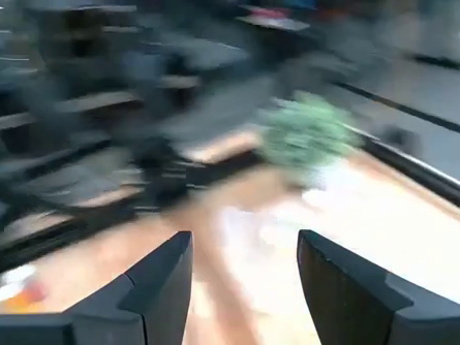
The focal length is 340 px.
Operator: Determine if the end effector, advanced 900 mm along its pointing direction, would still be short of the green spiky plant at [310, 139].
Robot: no
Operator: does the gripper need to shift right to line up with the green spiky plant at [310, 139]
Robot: yes
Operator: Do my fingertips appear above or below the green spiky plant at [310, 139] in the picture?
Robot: below
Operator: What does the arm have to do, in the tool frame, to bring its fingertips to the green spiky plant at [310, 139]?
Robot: right by 127 mm / down by 57 mm / forward by 397 mm
